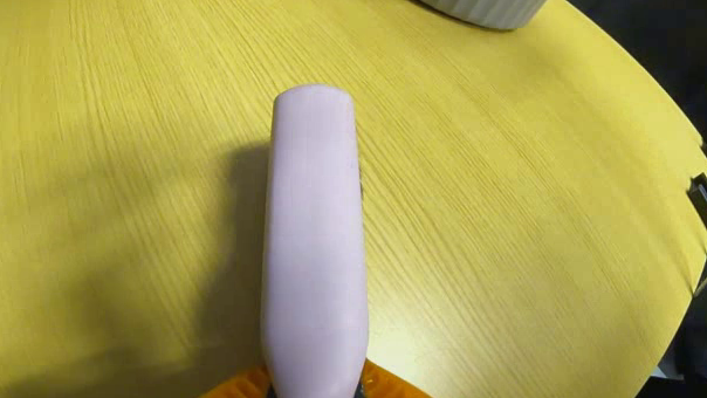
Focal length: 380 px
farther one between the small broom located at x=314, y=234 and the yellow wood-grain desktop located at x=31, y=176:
the yellow wood-grain desktop
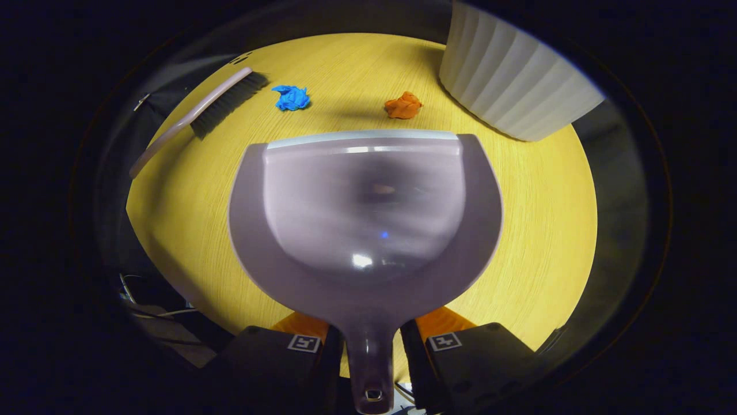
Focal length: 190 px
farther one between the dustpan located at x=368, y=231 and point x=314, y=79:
point x=314, y=79
